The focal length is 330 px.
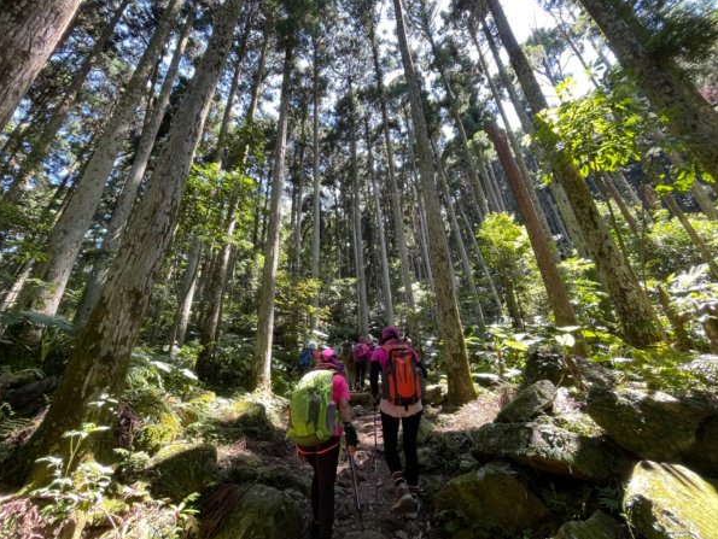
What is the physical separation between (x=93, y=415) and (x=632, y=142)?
23.0ft

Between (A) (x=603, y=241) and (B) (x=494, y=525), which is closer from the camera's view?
(B) (x=494, y=525)

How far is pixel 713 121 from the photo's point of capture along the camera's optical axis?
4.03 meters

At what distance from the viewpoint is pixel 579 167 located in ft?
15.6

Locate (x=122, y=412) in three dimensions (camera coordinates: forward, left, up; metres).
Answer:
(3.94, 2.84, -1.72)

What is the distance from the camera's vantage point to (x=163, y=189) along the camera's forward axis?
4.16 meters

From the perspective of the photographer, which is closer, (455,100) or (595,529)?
(595,529)

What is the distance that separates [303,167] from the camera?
2182 centimetres

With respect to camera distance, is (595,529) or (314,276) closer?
(595,529)

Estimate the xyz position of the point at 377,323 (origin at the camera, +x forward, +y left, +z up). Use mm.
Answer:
(26356, -1455, -4348)

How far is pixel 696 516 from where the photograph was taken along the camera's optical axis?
2.08 metres

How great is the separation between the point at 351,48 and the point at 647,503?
75.1 feet

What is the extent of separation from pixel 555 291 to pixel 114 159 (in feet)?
33.0

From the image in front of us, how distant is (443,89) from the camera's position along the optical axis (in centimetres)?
1997

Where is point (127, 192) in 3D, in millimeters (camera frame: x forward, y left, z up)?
(8657, 6119, 2043)

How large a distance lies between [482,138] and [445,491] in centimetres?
2016

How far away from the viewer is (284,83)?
455 inches

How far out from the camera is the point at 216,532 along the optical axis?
285 centimetres

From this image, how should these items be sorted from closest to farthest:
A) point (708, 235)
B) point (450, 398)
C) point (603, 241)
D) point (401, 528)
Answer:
1. point (401, 528)
2. point (603, 241)
3. point (450, 398)
4. point (708, 235)

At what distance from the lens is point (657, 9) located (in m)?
4.93

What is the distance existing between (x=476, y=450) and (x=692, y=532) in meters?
1.84

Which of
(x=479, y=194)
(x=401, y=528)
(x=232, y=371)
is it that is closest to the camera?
(x=401, y=528)

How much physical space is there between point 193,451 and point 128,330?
1.51 metres
